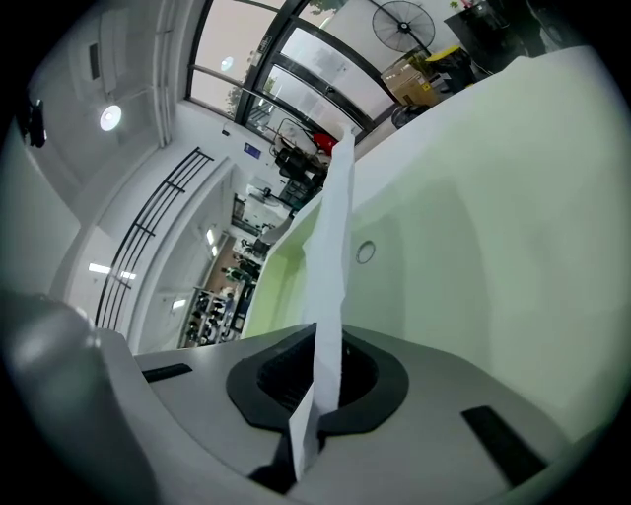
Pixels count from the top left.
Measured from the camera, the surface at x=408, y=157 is 0.17 m away.
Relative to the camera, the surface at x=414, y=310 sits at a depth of 0.10 m.
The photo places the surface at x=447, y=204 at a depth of 0.11 m.
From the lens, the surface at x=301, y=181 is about 2.34 m away.
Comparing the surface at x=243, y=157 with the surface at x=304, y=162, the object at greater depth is the surface at x=243, y=157.
